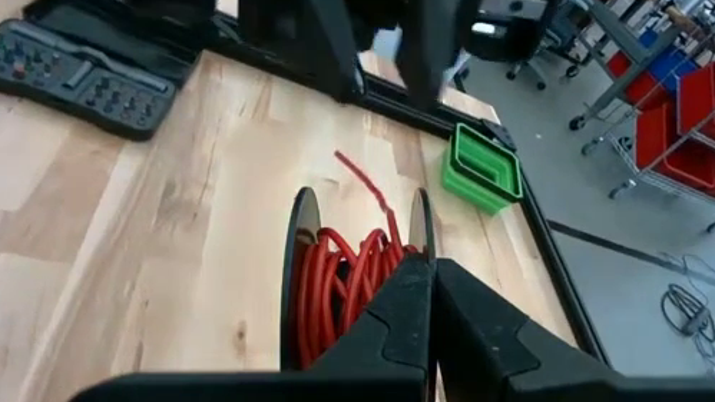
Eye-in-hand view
Please estimate how far the spot at x=227, y=185 lies from the spot at x=563, y=42. Use meters. Digits only.
3.61

How far is the spot at x=538, y=169 to the spot at x=499, y=75? Use meters. Digits only.
1.03

Compare the spot at x=538, y=169 with the spot at x=499, y=75: which one is closer to the camera?
spot at x=538, y=169

